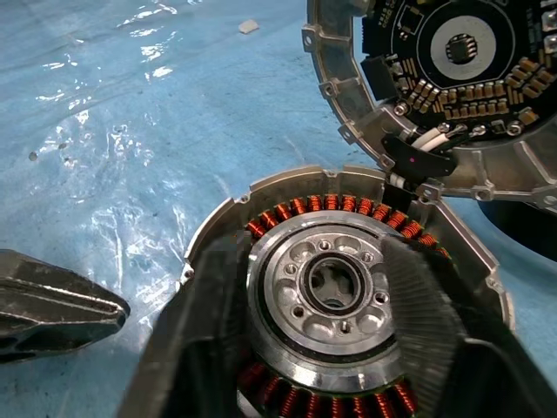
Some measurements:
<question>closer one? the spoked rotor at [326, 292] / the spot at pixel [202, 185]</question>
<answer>the spoked rotor at [326, 292]</answer>
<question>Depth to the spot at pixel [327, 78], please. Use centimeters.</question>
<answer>11.9 cm</answer>
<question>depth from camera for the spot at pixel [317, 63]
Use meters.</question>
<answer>0.116 m</answer>
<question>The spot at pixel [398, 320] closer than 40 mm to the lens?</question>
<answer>nope</answer>
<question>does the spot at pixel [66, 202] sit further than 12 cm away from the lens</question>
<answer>yep</answer>
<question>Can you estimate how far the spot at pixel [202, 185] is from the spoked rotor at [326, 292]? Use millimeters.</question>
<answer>101 mm</answer>
